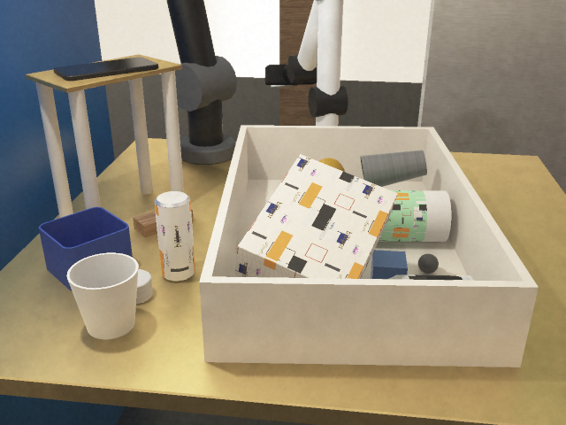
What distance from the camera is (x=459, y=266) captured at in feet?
3.18

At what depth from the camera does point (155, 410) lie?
1.76 metres

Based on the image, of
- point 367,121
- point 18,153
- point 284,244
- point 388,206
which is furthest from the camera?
point 367,121

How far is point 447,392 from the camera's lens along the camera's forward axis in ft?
2.35

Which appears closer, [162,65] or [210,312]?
[210,312]

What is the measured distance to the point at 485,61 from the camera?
6.353 ft

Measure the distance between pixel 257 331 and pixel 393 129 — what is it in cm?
64.1

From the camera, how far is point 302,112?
3.46 m

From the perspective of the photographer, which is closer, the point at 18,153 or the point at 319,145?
the point at 18,153

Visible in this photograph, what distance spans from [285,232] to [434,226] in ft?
1.04

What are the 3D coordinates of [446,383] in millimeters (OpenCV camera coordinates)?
(199, 209, 730)

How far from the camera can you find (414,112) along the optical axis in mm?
4454

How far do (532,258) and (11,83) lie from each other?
3.173 feet

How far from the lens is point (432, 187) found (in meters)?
1.19

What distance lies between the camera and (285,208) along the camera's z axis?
828 millimetres

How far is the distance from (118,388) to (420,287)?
38.1cm

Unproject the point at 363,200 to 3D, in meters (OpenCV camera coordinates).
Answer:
(0.116, -0.017, 0.856)
